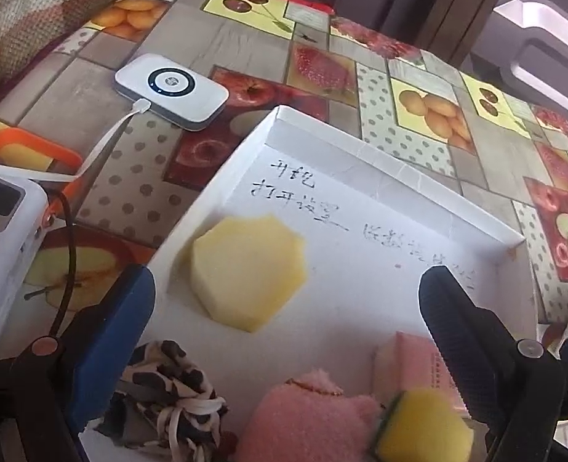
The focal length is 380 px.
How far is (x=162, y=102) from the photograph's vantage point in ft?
0.948

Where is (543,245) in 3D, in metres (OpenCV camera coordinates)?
(0.299, 0.028, 0.367)

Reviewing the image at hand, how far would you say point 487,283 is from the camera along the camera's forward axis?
30.1 cm

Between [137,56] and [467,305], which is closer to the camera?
[467,305]

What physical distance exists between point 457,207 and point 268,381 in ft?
0.682

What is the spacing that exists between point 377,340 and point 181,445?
146 mm

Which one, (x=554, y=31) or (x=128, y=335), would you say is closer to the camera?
(x=128, y=335)

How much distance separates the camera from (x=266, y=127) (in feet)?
0.909

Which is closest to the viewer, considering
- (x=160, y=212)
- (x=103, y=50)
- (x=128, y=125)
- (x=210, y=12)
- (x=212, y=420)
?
(x=212, y=420)

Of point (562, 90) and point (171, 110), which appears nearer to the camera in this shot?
point (171, 110)

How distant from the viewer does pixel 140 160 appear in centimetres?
26.8

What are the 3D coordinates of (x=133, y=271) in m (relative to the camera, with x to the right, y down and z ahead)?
(-0.044, 0.013, 0.106)

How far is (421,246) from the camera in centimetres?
30.0

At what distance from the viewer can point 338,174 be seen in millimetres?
308

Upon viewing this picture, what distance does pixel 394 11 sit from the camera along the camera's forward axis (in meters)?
0.674

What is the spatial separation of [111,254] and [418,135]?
339 millimetres

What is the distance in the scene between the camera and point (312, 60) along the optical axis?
0.418 m

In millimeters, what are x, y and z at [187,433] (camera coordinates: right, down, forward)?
(-41, 89, 144)

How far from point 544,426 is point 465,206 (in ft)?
0.884

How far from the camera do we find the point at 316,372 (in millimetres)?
181

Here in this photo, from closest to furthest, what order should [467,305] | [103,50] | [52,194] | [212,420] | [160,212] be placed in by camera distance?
[467,305] < [212,420] < [52,194] < [160,212] < [103,50]

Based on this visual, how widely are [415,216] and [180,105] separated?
21.9 cm

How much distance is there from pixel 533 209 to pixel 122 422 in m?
0.471
